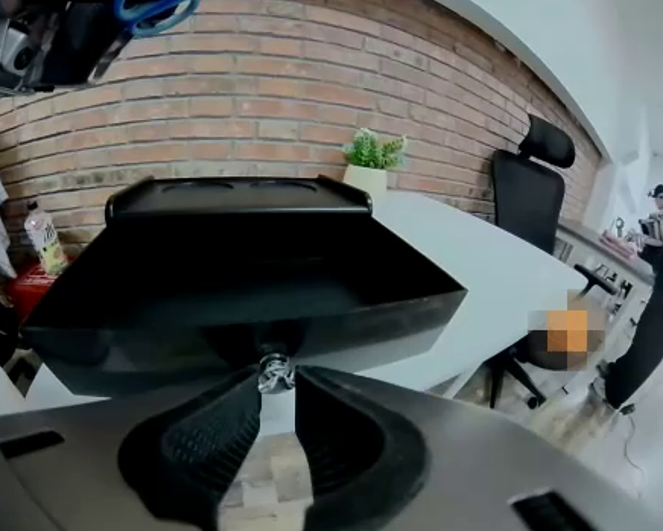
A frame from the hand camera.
Estimate the camera's range to the point at <155, 107>. In centimeters, please. Answer in a sentence.
Answer:
The distance between the camera and the point at <155, 107> comes out to 41.8 cm.
Given the point at <215, 98> and the point at <304, 321>, return the one farther from the camera. Answer in a sentence.
Answer:
For the point at <215, 98> versus the point at <304, 321>, the deeper object is the point at <215, 98>.
What distance is the point at <341, 329> from the camera at (centimeters)? Answer in a sentence.
Answer:
The z-distance from the camera to the point at <341, 329> is 12.3 cm.
As seen in the photo, which lies farther from the camera: the point at <310, 346> or the point at <139, 122>? Answer in a sentence.
Answer:
Of the pair the point at <310, 346> and the point at <139, 122>, the one farther out is the point at <139, 122>.
